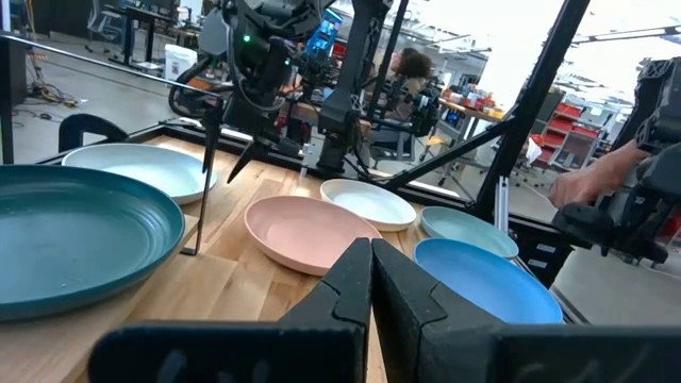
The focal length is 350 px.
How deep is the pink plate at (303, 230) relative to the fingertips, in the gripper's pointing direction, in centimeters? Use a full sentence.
Projected onto the approach axis, the distance from the fingertips to the pink plate at (303, 230) comes to 38.1 cm.
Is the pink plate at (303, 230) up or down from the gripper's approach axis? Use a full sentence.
In gripper coordinates, the vertical direction toward the pink plate at (303, 230) is down.
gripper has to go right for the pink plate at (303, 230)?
No.
